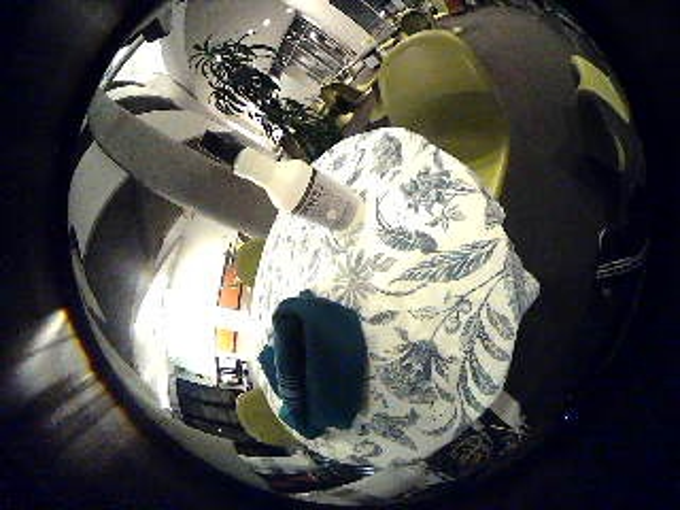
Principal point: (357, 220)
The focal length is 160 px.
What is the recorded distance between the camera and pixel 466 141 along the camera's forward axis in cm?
46.7

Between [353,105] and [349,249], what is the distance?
3.037 metres

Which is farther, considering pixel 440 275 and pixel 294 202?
pixel 294 202

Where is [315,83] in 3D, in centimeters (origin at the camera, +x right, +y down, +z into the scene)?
(-119.2, -333.4, 332.3)

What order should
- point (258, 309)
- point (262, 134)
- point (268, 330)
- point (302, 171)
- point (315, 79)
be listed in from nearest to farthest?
point (302, 171) → point (268, 330) → point (258, 309) → point (315, 79) → point (262, 134)

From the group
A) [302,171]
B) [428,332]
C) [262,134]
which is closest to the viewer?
[428,332]

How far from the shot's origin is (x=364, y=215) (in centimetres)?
27.8

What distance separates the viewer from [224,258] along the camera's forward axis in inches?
155.82

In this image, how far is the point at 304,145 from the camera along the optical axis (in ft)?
5.087

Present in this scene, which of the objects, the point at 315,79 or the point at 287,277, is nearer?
the point at 287,277

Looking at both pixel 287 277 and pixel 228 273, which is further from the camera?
pixel 228 273

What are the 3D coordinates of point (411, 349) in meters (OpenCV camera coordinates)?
(0.054, 0.148, 0.139)

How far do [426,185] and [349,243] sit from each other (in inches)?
6.21

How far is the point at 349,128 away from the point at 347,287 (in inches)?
97.76

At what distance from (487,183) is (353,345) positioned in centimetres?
52.7

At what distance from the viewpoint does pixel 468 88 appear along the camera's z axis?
1.108 feet

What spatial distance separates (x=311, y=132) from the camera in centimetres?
148.6

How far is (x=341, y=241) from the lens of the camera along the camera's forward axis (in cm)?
29.9

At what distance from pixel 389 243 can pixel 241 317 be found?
5590 millimetres

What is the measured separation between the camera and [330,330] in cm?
16.0

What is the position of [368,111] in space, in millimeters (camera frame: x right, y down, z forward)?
(93, -1453, 2051)

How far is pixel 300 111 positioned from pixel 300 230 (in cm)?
148.7

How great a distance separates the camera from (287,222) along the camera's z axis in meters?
0.585
